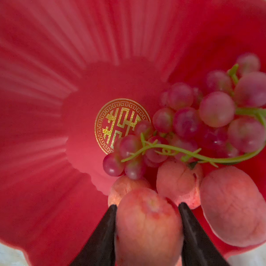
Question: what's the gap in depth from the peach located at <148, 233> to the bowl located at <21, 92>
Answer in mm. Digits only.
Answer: 68

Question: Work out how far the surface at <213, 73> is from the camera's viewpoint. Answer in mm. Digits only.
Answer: 87

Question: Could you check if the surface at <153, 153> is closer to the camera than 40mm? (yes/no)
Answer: no

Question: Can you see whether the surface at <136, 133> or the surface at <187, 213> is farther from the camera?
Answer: surface at <136, 133>

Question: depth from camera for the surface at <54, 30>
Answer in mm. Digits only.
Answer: 124

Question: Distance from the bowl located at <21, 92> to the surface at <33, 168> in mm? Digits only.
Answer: 68

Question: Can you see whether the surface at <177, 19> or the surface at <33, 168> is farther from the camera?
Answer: surface at <33, 168>

